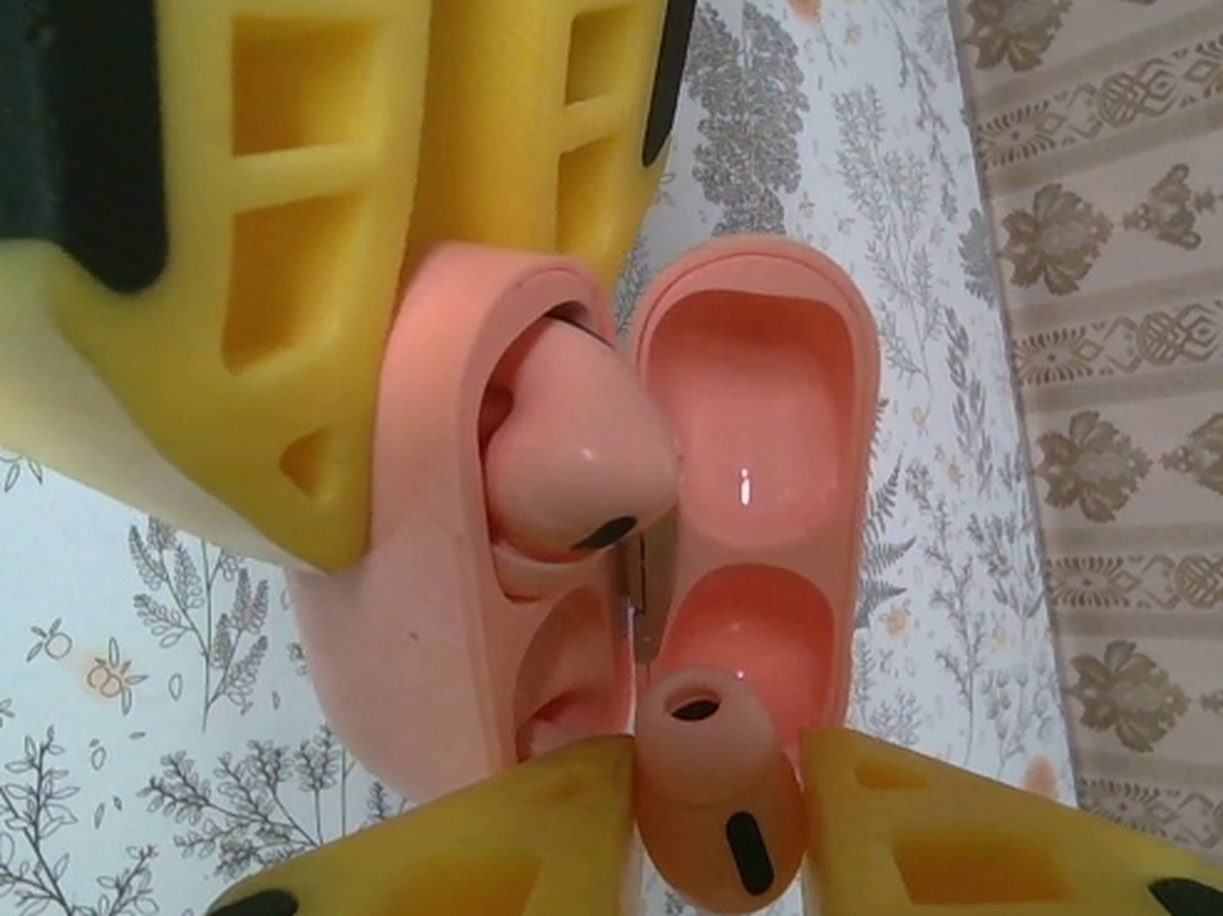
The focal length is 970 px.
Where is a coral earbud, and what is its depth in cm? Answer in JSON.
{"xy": [723, 808], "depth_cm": 8.1}
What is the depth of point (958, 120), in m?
0.58
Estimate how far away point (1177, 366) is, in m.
0.55
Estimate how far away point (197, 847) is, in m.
0.26
